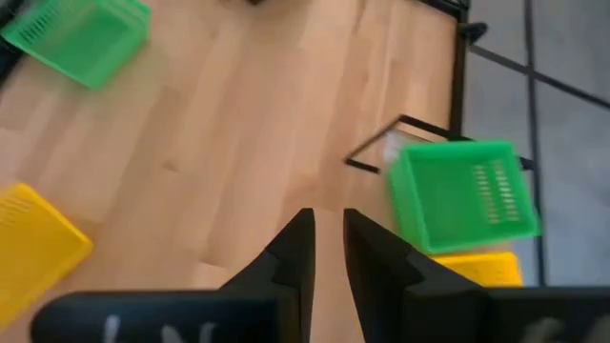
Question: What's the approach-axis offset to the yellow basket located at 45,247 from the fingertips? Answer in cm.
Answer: 23.0 cm

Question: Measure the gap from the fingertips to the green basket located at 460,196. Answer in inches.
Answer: 13.3 in

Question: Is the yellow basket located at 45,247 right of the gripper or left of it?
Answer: left

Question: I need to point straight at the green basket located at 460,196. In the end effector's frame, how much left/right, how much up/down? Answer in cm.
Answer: right: 18.8 cm; down: 11.1 cm

